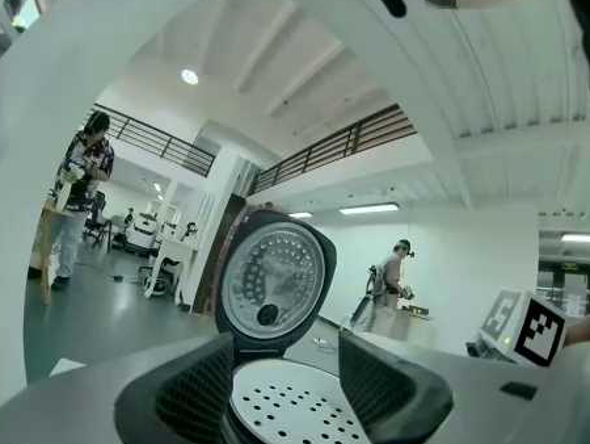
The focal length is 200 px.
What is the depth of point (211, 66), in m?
5.00
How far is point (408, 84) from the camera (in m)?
1.17
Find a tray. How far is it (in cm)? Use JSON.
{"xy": [295, 407], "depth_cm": 26.8}
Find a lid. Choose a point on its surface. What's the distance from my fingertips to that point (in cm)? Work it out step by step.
Where the fingertips would meet: pixel (299, 331), depth ~ 11.0 cm
Lid: pixel (270, 283), depth ~ 37.1 cm
Ahead = object depth - fingertip depth = 37.1 - 11.0 = 26.1 cm
Right of the fingertips ~ -3.8 cm
Down from the fingertips ~ 2.8 cm
Straight-line distance = sqrt(ahead**2 + right**2 + down**2) = sqrt(26.1**2 + (-3.8)**2 + 2.8**2) = 26.5 cm
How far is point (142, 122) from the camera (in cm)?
464.4
